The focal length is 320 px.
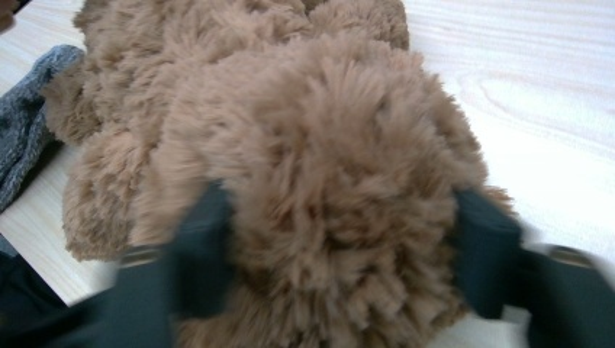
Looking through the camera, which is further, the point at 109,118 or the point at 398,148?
the point at 109,118

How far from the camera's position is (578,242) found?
0.503 feet

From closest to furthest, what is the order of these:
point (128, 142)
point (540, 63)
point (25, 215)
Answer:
point (128, 142) < point (540, 63) < point (25, 215)

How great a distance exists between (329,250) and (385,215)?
1.6 cm

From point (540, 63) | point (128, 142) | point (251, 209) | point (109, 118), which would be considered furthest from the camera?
point (540, 63)

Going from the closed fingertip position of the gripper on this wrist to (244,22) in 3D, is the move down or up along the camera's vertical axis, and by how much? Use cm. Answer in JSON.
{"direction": "up", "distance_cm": 6.6}

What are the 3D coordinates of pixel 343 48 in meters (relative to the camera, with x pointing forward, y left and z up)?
(0.088, -0.010, 0.035)

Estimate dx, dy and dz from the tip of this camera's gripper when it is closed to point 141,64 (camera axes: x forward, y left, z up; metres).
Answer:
(0.027, 0.083, 0.055)

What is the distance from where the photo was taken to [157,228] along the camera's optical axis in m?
0.083

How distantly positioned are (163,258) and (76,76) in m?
0.231

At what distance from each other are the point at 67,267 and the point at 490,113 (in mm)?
299

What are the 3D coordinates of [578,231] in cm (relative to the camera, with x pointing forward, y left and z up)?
(15.6, -13.5, -2.9)

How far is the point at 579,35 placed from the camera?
204 millimetres

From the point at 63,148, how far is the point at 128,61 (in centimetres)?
18.5

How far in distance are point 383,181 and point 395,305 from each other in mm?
30

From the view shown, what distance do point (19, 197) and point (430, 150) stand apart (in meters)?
0.326

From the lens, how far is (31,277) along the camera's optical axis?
21.8 cm

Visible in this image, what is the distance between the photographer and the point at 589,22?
206 millimetres

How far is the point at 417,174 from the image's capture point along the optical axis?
0.256ft

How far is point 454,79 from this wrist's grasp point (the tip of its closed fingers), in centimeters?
15.2

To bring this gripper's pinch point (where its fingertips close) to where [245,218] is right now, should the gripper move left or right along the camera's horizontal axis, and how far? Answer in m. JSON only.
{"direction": "left", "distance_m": 0.023}

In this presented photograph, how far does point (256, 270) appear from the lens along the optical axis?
0.248 feet

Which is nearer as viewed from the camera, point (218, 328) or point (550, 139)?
point (218, 328)

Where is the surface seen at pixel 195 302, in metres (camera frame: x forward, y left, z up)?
(0.067, 0.024, -0.028)

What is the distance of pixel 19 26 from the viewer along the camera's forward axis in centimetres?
40.5

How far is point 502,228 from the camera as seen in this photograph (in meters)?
0.067

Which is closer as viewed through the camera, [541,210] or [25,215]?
[541,210]
